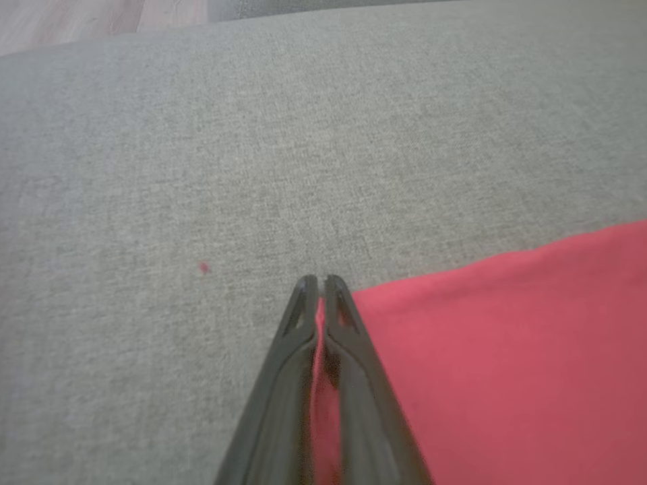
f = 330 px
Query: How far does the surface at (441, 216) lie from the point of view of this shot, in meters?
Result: It's 0.113 m away.
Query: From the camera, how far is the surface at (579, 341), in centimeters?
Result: I'd estimate 8.7 cm.
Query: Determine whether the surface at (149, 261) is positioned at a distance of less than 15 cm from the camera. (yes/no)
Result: yes
